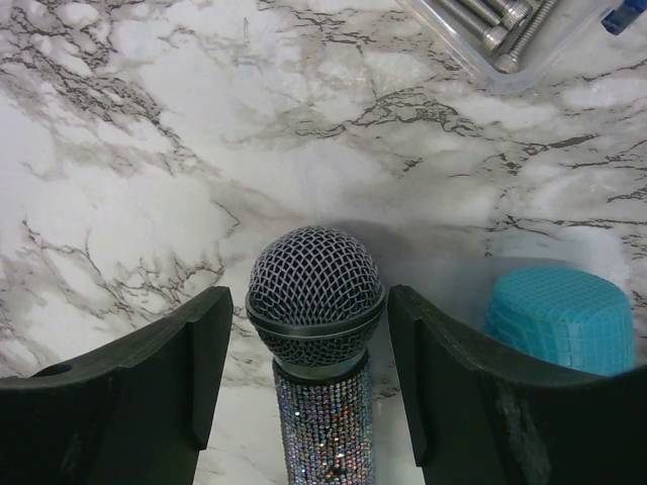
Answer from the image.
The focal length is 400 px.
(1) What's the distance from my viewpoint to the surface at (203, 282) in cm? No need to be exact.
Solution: around 20 cm
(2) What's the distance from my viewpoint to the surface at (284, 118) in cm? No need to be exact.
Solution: around 16 cm
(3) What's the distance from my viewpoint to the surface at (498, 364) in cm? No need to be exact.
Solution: around 8 cm
